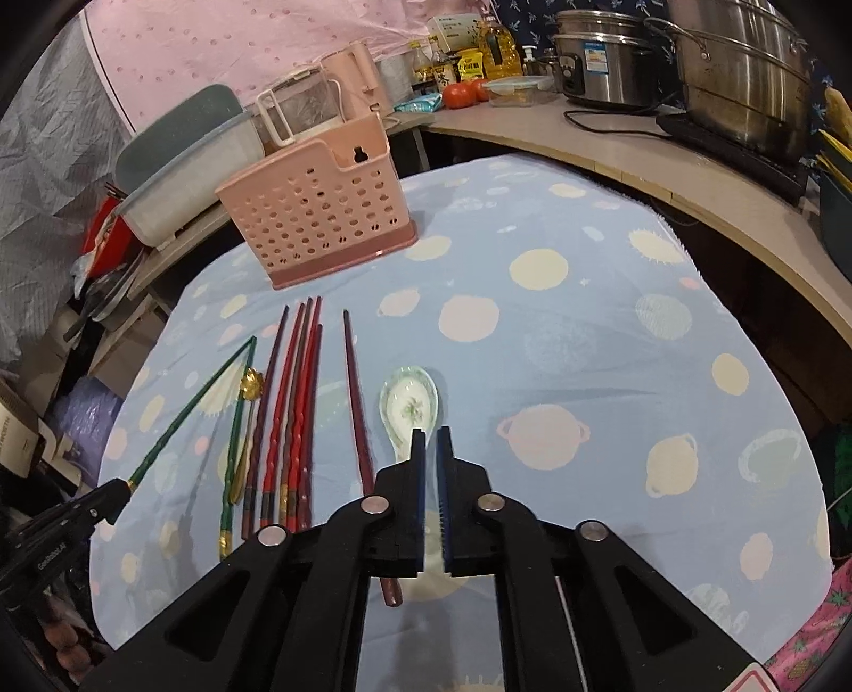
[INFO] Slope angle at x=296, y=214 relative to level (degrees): 90
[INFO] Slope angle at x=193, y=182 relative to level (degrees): 79
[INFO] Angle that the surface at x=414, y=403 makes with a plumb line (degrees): 84
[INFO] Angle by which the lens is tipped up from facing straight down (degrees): 44
